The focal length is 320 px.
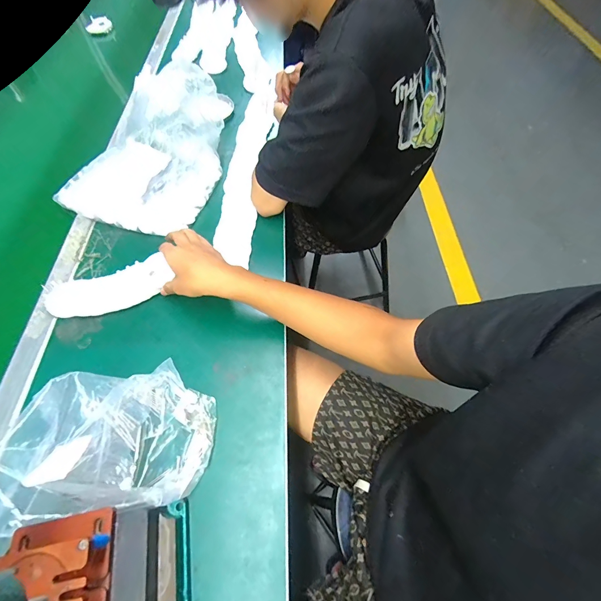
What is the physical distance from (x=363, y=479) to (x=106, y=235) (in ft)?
1.97

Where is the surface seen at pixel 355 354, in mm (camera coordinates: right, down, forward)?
(72, 70, 424)

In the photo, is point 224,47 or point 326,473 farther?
point 224,47

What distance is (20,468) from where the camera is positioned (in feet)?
1.08

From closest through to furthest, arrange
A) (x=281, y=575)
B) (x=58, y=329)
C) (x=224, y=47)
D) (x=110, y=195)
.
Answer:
(x=281, y=575) → (x=58, y=329) → (x=110, y=195) → (x=224, y=47)

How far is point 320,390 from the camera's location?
0.59 metres

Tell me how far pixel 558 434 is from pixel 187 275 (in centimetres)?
39.9

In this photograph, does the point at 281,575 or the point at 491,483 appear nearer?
the point at 491,483

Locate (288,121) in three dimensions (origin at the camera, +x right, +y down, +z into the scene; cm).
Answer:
(-1.7, -26.8, 48.5)

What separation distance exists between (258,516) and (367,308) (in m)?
0.27

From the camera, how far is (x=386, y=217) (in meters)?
0.78

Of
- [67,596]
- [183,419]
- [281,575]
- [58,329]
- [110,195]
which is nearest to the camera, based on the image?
[67,596]

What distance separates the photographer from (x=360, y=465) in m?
0.55

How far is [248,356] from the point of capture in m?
0.46

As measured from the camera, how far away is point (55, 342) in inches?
18.69

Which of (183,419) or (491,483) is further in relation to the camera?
(183,419)

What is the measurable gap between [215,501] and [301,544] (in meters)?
0.63

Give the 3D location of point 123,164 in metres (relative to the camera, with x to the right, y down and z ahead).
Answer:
(-0.320, -0.246, 0.587)

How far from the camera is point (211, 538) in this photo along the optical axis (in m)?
0.35

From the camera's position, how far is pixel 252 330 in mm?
479

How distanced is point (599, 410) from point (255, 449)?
0.33 m

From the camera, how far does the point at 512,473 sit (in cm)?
24.6

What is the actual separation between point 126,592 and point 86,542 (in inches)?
2.53
